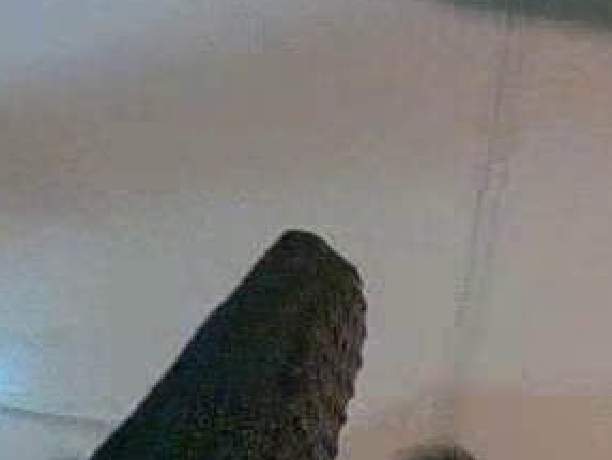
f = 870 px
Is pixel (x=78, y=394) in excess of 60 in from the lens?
No.
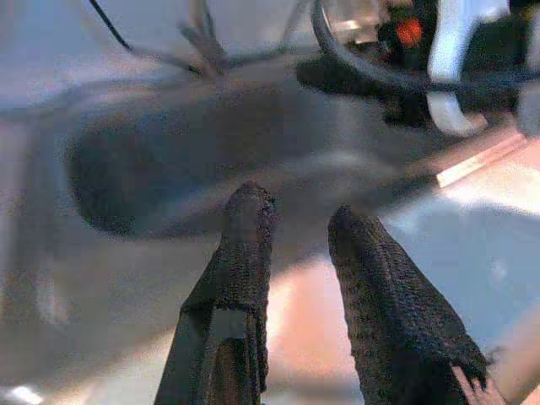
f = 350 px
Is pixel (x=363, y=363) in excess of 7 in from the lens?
No.
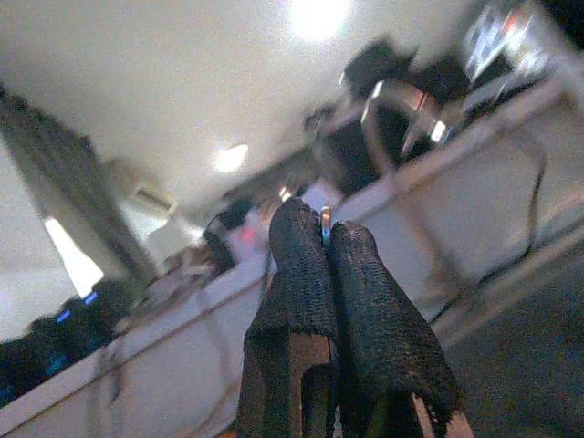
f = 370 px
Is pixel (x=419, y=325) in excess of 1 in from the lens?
Yes.
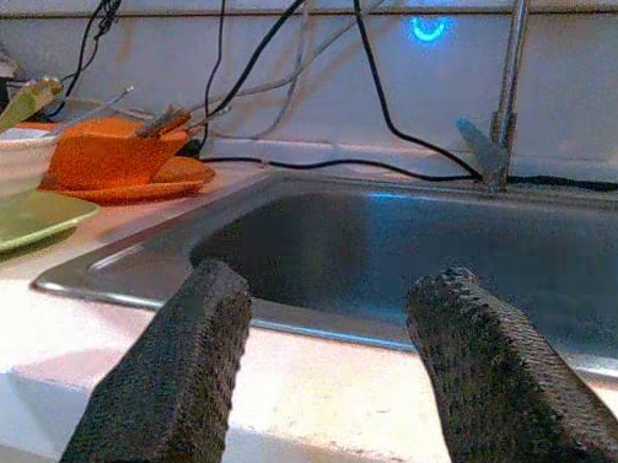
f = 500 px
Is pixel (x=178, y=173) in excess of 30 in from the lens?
No.
